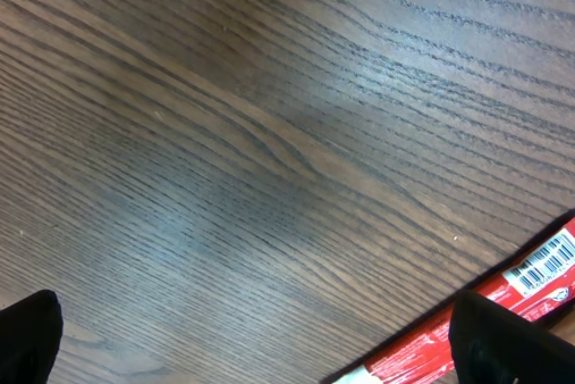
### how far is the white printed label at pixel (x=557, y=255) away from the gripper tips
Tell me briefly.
The distance separating the white printed label at pixel (x=557, y=255) from the fingertips is 15.5 centimeters.

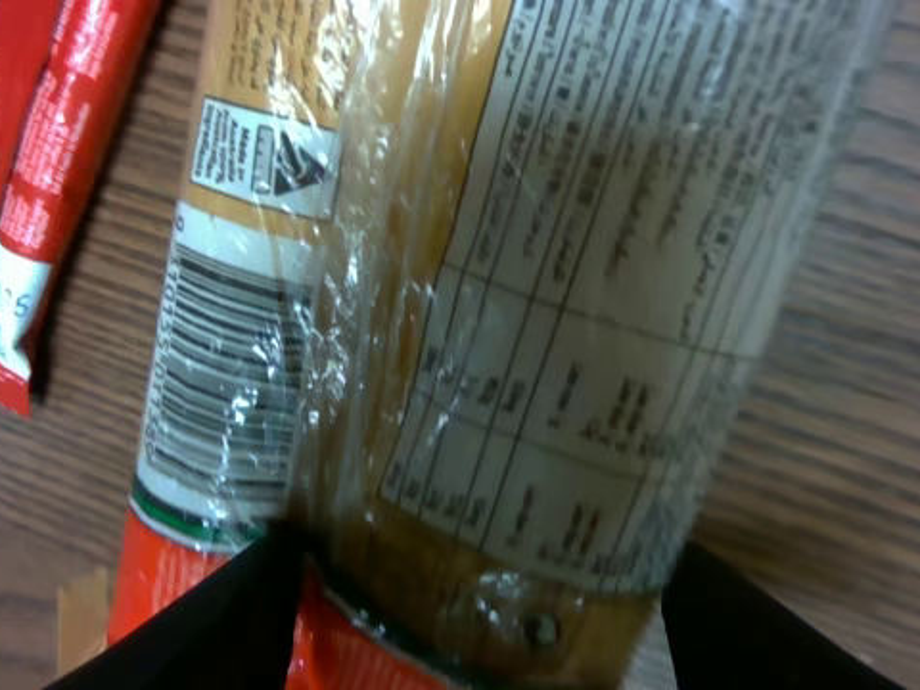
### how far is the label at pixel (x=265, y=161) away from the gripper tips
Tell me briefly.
The distance separating the label at pixel (x=265, y=161) from the fingertips is 6.6 centimeters.

